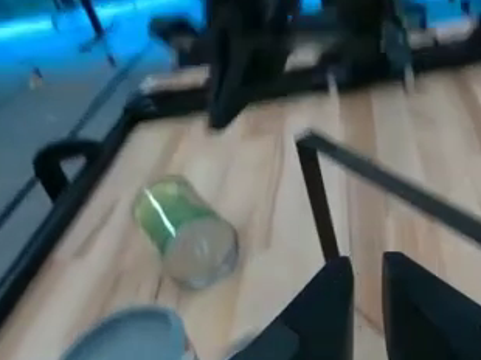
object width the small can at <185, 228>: 0.057 metres
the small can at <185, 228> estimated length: 0.111 metres
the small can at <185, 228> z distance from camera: 0.429 metres
